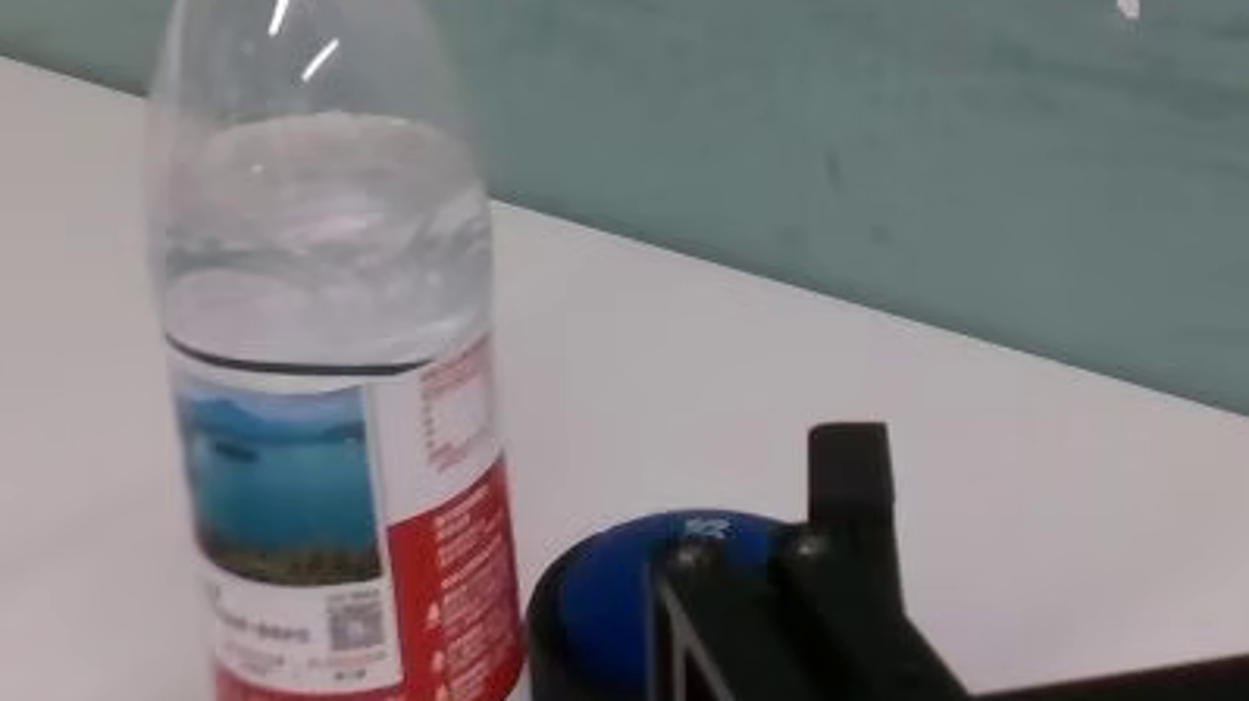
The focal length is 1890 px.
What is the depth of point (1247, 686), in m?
0.122
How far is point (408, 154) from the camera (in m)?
0.352
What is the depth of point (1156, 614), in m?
0.494
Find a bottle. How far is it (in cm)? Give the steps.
Pixel: (317, 208)
Edge pixels: (171, 348), (486, 323)
Size in the image = √((486 − 171)² + (348 − 323)²) = 316 px
Physical size ≈ 5.8 cm
Depth = focal length × physical size ÷ size in the image = 1890 × 5.8 ÷ 316 = 34.7 cm
